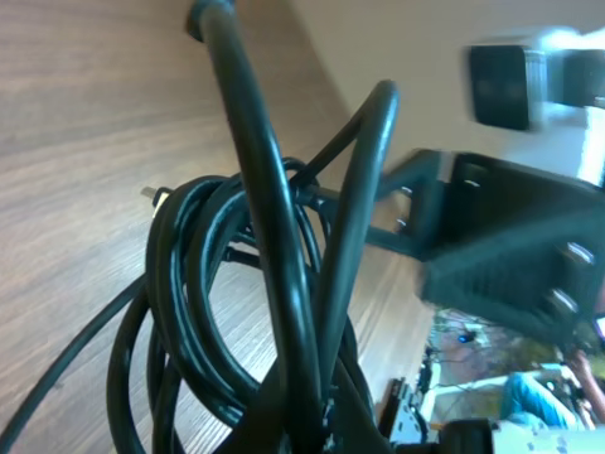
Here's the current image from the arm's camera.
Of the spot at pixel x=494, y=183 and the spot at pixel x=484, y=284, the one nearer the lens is the spot at pixel x=484, y=284.
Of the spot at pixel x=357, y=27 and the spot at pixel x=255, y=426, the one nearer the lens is the spot at pixel x=255, y=426.
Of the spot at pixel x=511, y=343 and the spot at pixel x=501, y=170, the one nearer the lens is the spot at pixel x=501, y=170.
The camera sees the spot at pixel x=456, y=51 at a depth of 77.9 centimetres.
